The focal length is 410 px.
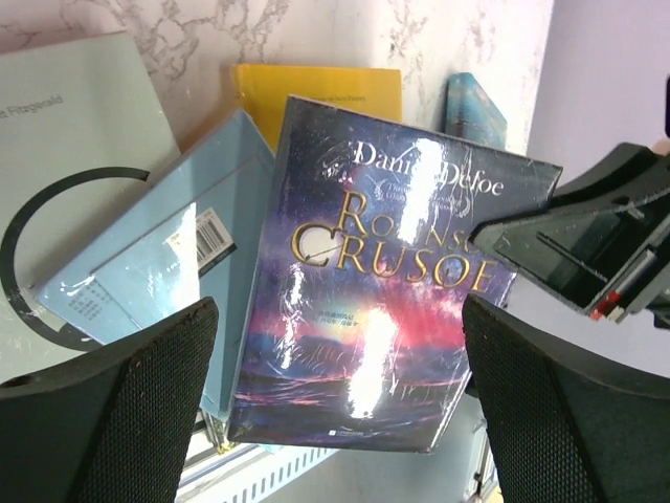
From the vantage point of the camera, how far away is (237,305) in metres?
0.271

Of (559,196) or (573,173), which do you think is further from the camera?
(573,173)

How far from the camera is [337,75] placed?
30.1 cm

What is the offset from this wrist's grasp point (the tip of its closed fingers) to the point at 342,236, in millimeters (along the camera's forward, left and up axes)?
(73, -3, 28)

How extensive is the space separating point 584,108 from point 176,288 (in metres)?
0.741

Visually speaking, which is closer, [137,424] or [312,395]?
[137,424]

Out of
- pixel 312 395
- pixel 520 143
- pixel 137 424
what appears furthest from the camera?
pixel 520 143

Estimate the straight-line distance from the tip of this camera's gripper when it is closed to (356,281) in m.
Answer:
0.086

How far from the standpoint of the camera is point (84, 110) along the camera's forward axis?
0.202m

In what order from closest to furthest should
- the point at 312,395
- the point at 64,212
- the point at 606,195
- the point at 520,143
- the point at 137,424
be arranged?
the point at 137,424 < the point at 64,212 < the point at 606,195 < the point at 312,395 < the point at 520,143

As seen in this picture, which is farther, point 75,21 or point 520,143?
point 520,143

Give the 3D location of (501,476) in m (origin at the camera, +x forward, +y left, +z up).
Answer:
(0.111, -0.044, -0.061)

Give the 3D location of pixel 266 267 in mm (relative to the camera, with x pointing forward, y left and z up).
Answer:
(222, 40, -8)

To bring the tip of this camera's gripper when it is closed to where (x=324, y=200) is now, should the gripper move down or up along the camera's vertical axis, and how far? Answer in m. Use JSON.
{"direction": "up", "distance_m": 0.046}

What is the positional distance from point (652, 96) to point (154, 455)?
32.20 inches

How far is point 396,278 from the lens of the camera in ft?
0.778

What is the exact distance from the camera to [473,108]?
0.490 m

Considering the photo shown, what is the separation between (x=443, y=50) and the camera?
1.555ft

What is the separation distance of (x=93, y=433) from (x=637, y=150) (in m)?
0.295

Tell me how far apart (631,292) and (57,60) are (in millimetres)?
322

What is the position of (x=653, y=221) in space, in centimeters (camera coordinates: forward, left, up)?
(21.8, -16.8, 1.7)

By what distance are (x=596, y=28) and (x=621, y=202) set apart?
63.6 centimetres

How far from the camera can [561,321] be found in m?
0.774

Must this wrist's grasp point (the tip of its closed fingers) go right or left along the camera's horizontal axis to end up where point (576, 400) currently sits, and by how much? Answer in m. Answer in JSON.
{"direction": "right", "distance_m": 0.045}

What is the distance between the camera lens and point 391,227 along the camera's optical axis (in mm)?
224

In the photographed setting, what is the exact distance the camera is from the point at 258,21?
0.295m

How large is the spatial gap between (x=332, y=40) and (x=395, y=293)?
23.6 centimetres
